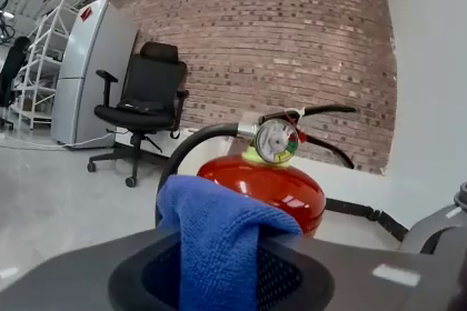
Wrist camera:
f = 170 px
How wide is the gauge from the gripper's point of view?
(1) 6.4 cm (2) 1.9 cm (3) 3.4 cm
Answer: (3) 3.4 cm
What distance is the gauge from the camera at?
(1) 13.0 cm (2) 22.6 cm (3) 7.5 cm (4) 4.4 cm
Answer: (1) 13.0 cm
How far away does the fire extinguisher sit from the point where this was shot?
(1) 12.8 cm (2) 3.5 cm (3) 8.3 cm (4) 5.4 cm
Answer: (1) 12.8 cm
